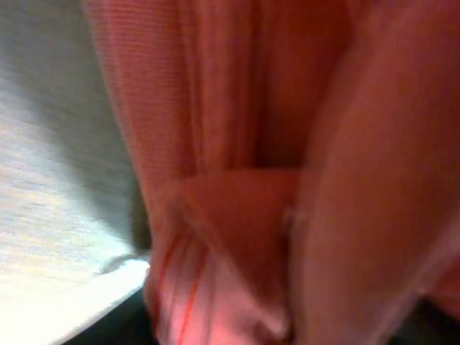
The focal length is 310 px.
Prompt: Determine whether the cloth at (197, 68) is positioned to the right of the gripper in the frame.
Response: no

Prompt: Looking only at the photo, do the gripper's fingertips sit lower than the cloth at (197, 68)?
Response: yes

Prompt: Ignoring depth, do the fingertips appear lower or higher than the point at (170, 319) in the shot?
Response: higher

